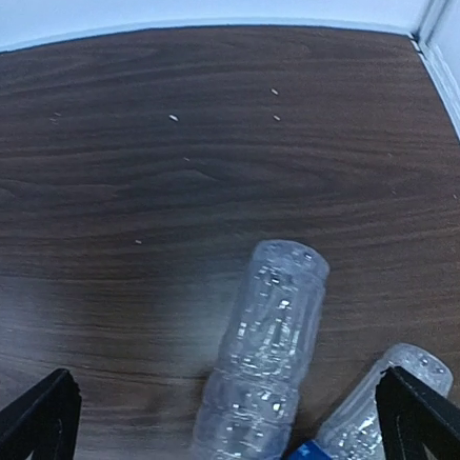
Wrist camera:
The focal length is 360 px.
You point straight at the bottle located at x=250, y=406 after moving 0.014 metres to the right and 0.100 metres down.
The gripper's remaining advance to be level with the bottle located at x=250, y=406 is 0.064 metres.
